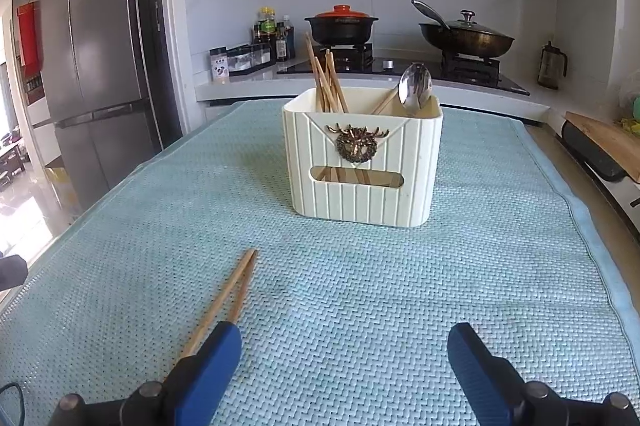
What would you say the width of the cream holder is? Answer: 0.152 meters or so.
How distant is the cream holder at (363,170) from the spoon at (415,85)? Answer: Looks like 0.137 meters.
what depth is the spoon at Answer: 0.341 meters.
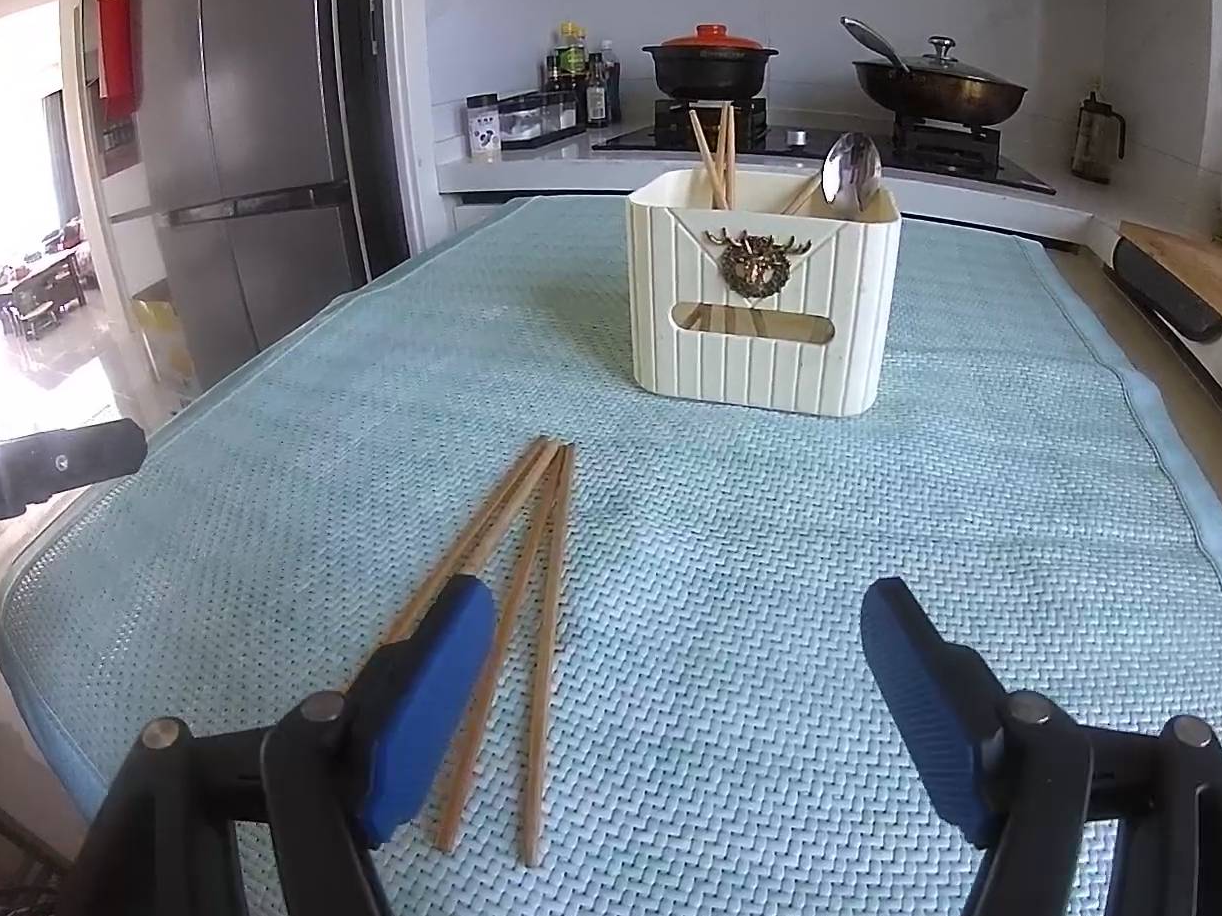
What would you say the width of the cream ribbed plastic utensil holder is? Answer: 0.154 meters or so.
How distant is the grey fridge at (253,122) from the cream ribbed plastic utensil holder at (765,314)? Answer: Looks like 1.167 meters.
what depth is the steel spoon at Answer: 0.390 meters.
